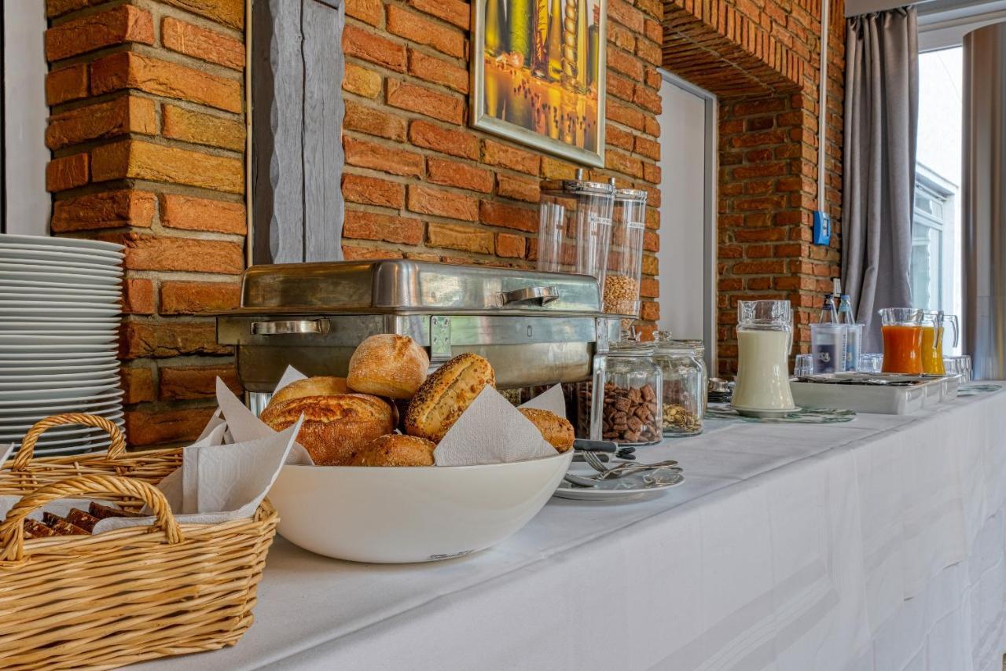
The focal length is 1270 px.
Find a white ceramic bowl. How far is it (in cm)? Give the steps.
Position in the image: (410, 507)
Edge pixels: (280, 516), (552, 492)
Apparent size = sqrt((552 - 280)^2 + (516 - 492)^2) = 273 px
Physical size: about 27.3 cm
Depth = focal length * physical size / apparent size = 1270 * 27.3 / 273 = 127.0 cm
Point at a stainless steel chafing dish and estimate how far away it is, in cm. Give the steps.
Position in the image: (421, 312)
Edge pixels: (219, 315), (618, 321)
Apparent size = sqrt((618 - 219)^2 + (321 - 315)^2) = 399 px
Physical size: about 60.5 cm
Depth = focal length * physical size / apparent size = 1270 * 60.5 / 399 = 192.6 cm
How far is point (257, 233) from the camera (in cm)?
229.2
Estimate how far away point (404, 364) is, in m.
1.437
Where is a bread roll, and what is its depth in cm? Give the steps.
Position in the image: (333, 423)
Edge pixels: (262, 419), (394, 424)
Apparent size = sqrt((394 - 262)^2 + (424 - 419)^2) = 132 px
Physical size: about 14.0 cm
Depth = focal length * physical size / apparent size = 1270 * 14.0 / 132 = 134.7 cm
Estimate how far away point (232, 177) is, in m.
2.258
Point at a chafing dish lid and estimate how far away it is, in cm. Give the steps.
Position in the image: (410, 290)
Edge pixels: (241, 287), (597, 293)
Apparent size = sqrt((597 - 241)^2 + (293 - 287)^2) = 356 px
Physical size: about 54.1 cm
Depth = focal length * physical size / apparent size = 1270 * 54.1 / 356 = 193.0 cm
